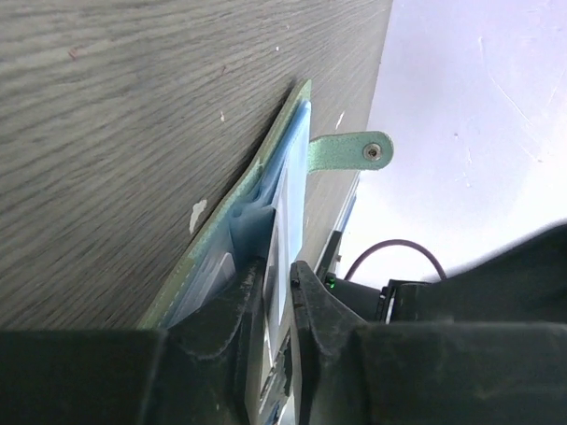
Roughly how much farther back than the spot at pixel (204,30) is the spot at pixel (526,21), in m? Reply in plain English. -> It's 0.408 m farther away.
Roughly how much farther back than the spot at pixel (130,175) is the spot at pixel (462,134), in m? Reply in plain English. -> It's 0.514 m farther away.
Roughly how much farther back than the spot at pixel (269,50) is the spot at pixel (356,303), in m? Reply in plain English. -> It's 0.263 m farther away.
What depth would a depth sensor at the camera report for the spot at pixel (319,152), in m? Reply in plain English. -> Somewhere near 0.214 m.
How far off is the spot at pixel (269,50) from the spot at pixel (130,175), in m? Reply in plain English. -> It's about 0.076 m.
